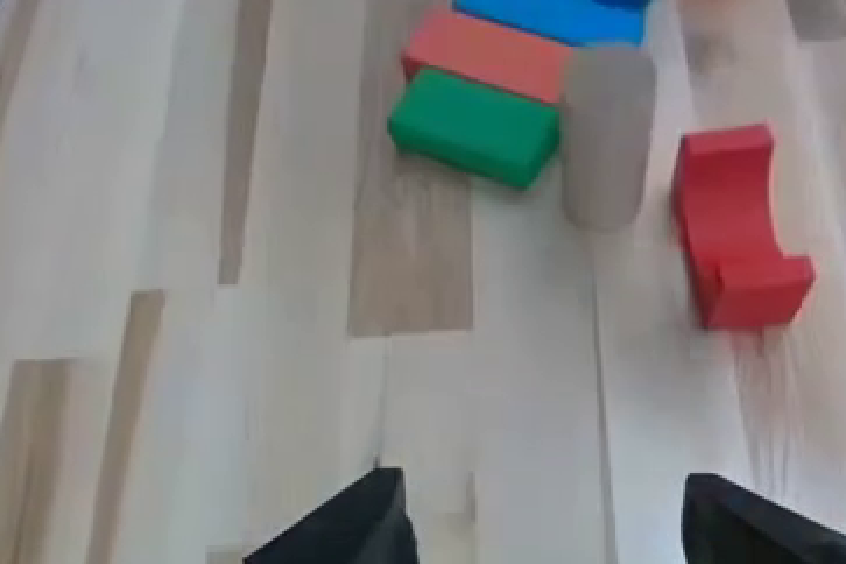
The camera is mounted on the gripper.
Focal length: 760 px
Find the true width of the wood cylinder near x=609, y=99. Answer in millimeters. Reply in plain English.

I'd estimate 27 millimetres.

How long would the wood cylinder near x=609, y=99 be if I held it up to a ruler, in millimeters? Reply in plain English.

About 63 millimetres.

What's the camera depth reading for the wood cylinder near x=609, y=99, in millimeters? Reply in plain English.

About 224 millimetres from the camera.

